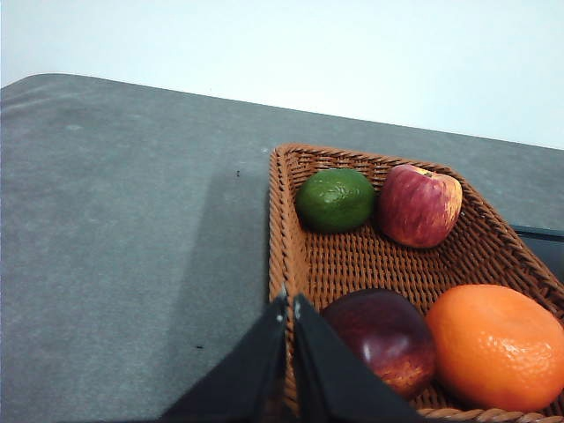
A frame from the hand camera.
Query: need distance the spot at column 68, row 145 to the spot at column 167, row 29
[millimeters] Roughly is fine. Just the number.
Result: 293
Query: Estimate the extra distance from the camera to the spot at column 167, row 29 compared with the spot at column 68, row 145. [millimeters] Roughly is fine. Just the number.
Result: 188
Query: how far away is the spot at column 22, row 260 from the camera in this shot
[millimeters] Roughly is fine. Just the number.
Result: 295
